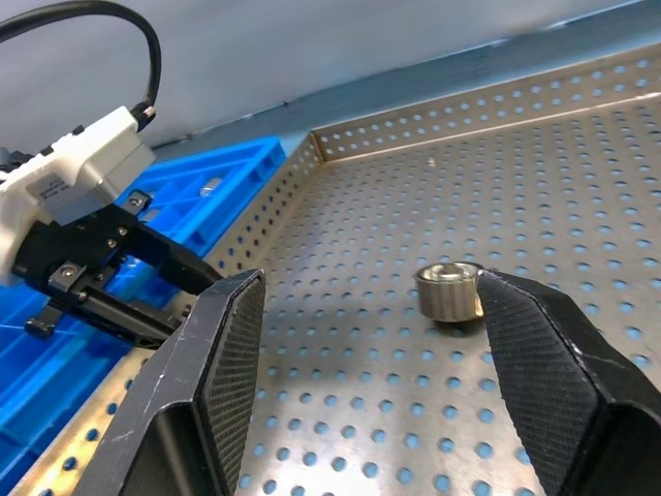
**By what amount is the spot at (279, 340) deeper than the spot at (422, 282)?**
0.045 m

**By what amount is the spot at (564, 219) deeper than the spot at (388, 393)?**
0.045 m

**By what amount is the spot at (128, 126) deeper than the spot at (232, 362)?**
0.097 m

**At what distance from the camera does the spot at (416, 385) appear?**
0.193 m

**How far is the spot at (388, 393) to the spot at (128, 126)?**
0.168 m

